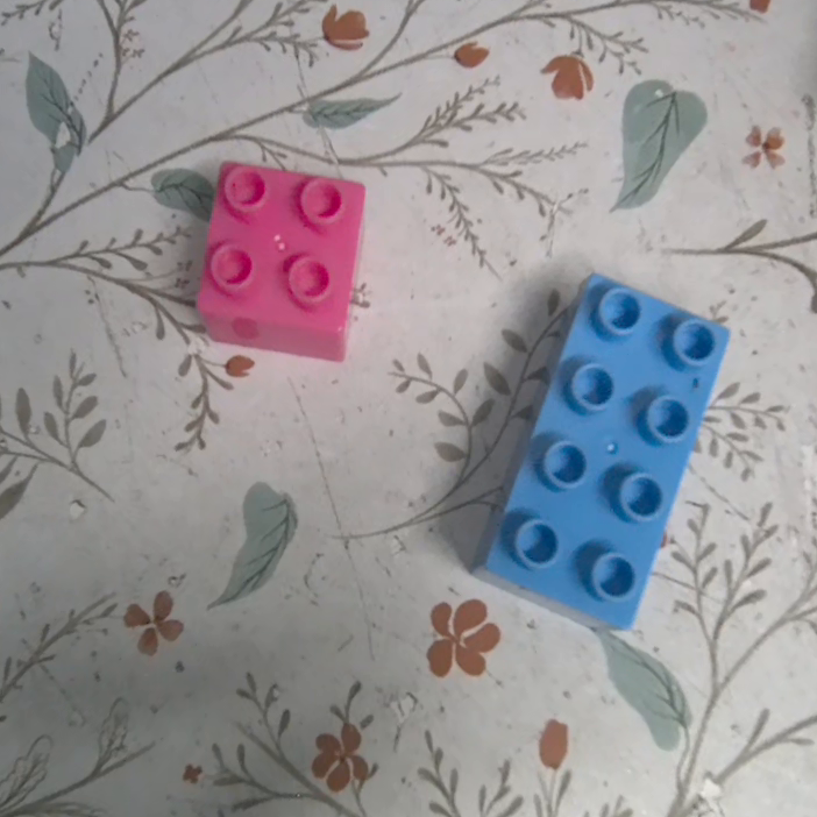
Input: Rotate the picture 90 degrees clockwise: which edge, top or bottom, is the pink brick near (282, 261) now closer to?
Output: Top
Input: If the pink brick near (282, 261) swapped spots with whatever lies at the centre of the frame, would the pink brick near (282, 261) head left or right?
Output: Right
